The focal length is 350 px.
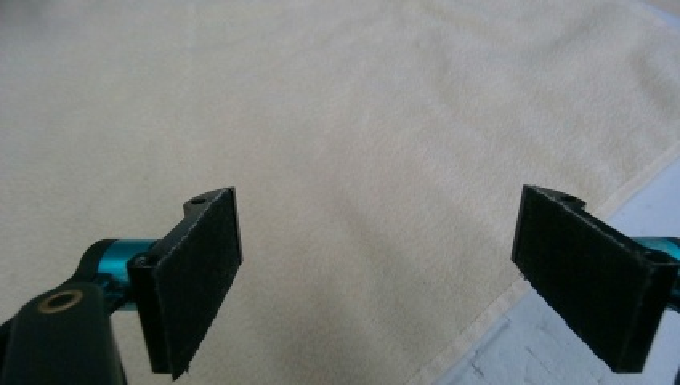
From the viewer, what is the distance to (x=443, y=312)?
0.462 ft

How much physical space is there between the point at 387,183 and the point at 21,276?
0.162 metres

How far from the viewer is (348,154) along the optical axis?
180 millimetres

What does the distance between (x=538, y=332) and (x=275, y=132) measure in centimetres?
15.1

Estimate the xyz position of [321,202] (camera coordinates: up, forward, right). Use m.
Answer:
(-0.005, 0.165, -0.008)

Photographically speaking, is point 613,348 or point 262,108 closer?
point 613,348

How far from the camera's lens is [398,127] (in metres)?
0.190

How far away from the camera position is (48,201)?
0.530ft

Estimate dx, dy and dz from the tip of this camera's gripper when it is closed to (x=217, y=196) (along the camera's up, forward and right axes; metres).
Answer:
(0.005, -0.021, -0.041)

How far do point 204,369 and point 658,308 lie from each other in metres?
0.132

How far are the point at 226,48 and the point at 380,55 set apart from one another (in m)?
0.098

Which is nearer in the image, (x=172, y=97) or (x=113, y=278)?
(x=113, y=278)

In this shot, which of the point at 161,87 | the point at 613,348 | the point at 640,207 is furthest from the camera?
the point at 161,87

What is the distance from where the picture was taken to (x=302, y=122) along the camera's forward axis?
19.0 cm

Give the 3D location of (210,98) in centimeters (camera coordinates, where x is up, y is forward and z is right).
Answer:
(5.3, 19.8, -7.3)

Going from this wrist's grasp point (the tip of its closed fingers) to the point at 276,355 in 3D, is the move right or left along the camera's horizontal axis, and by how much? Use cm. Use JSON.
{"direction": "left", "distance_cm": 3.2}

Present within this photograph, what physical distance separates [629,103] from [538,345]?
0.164m

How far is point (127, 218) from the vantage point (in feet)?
0.517

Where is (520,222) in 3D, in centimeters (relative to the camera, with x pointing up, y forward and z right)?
(-0.9, 10.0, 5.2)

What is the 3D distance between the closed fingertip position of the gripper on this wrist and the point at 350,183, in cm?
5.9

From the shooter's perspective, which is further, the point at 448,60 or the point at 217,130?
the point at 448,60

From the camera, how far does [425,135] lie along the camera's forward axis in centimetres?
18.8

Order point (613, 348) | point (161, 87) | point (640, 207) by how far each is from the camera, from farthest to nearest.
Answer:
point (161, 87), point (640, 207), point (613, 348)

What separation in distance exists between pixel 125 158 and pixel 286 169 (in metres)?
0.082

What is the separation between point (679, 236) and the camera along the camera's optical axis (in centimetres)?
16.1

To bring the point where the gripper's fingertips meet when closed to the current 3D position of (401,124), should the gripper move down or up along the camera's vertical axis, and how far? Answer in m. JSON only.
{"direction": "up", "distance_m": 0.044}

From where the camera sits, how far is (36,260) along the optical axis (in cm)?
14.7
